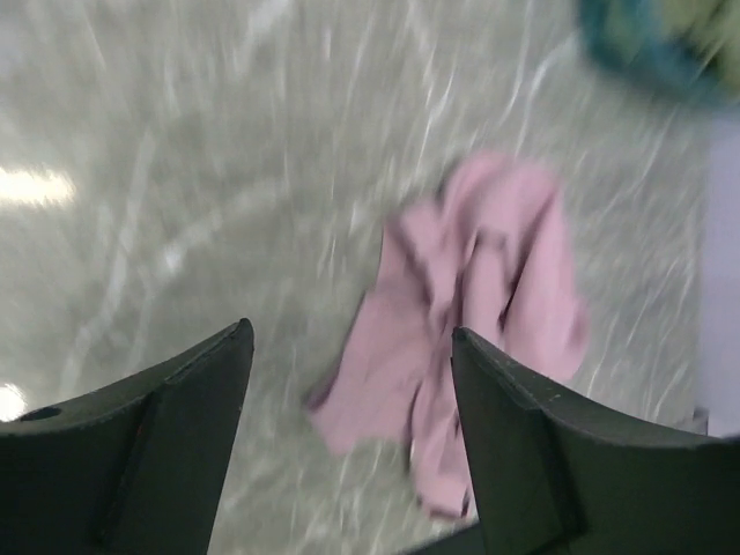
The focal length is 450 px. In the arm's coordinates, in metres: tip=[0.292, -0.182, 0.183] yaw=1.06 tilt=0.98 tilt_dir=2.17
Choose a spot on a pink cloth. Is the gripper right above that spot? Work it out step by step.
Pink cloth: pixel (476, 257)
Where the gripper would land: (214, 297)
Offset right in the image ≈ 0.209 m
Offset up in the image ≈ 0.029 m
Image right, in the arm's axes = (cos(yaw), sin(yaw)) = (cos(1.06), sin(1.06)) = (0.489, 0.872)
Image up, in the arm's axes = (-sin(yaw), cos(yaw)) = (-0.872, 0.489)
Move = offset right × image right + offset up × image up = 0.209 × (0.489, 0.872) + 0.029 × (-0.872, 0.489) = (0.077, 0.196) m
Goal = tip + move = (0.292, -0.182) + (0.077, 0.196) = (0.369, 0.014) m
Length of the move = √(0.077² + 0.196²) = 0.211 m
Lined up (within 0.02 m)? 0.211 ≥ 0.02, so no
